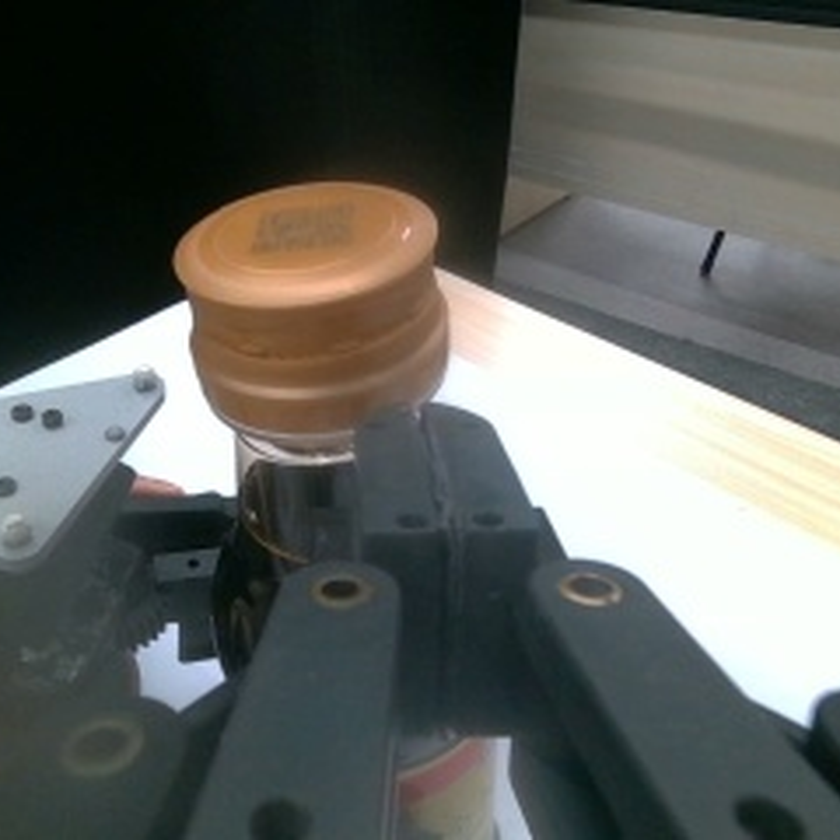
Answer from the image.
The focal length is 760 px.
(1) What does the cap at column 309, row 288 measure across, in m?
Solution: 0.042 m.
(2) How far back from the lens is the cap at column 309, row 288, in m?
Solution: 0.110 m.
